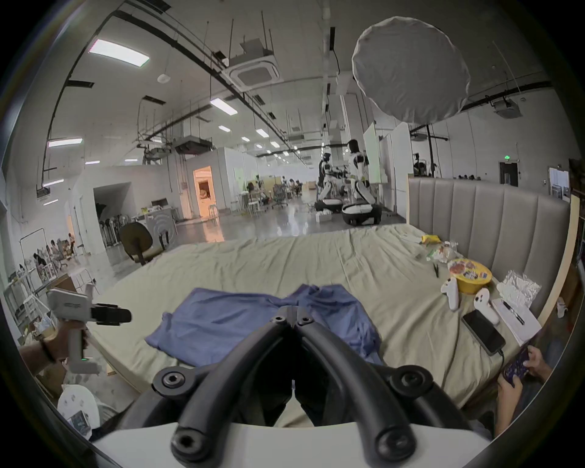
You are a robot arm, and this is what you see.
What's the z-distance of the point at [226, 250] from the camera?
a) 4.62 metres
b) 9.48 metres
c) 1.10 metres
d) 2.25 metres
c
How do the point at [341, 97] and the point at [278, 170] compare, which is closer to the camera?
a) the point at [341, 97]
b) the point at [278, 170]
a
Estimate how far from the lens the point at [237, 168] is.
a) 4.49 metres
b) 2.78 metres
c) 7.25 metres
c
